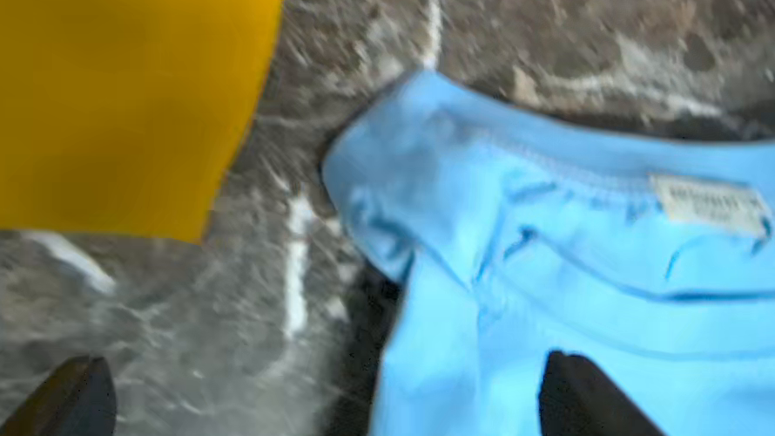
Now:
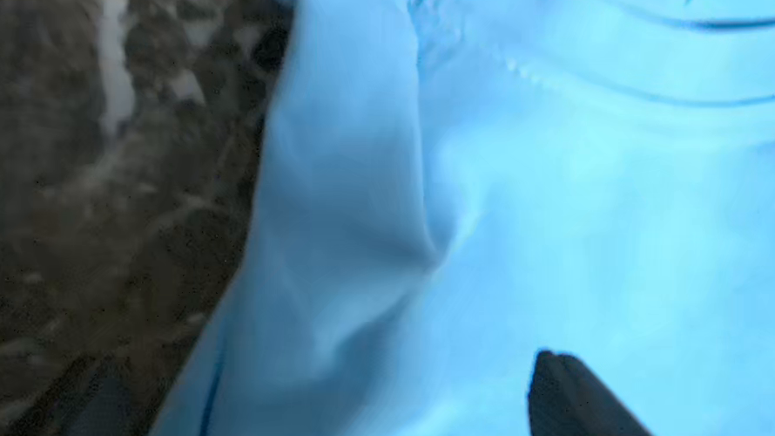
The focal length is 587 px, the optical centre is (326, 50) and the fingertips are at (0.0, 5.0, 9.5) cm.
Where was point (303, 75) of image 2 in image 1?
[405, 333]
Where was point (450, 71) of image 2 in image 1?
[498, 328]
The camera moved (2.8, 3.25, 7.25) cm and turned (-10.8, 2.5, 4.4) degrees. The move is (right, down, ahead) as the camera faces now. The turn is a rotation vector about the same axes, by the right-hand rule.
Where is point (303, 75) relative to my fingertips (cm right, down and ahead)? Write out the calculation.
In image 1: (405, 333)
Lens distortion: small, but non-square pixels can throw off triangulation
Depth: about 10.9 cm
Right of the camera = (x - centre x) * depth / focal length = (303 - 326) * 10.9 / 587 = -0.4 cm
Down from the camera = (y - centre y) * depth / focal length = (75 - 50) * 10.9 / 587 = 0.5 cm
Offset = (right, down, depth) - fingertips = (-0.4, 0.5, 10.9) - (0.0, 5.0, 9.5) = (-0.4, -4.5, 1.4) cm
Between the fingers? no
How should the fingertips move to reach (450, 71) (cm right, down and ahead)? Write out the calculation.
In image 1: (498, 328)
Lens distortion: small, but non-square pixels can throw off triangulation
Depth: about 12.2 cm
Right of the camera = (x - centre x) * depth / focal length = (450 - 326) * 12.2 / 587 = 2.6 cm
Down from the camera = (y - centre y) * depth / focal length = (71 - 50) * 12.2 / 587 = 0.4 cm
Offset = (right, down, depth) - fingertips = (2.6, 0.4, 12.2) - (0.0, 5.0, 9.5) = (2.6, -4.6, 2.7) cm
Between the fingers? no
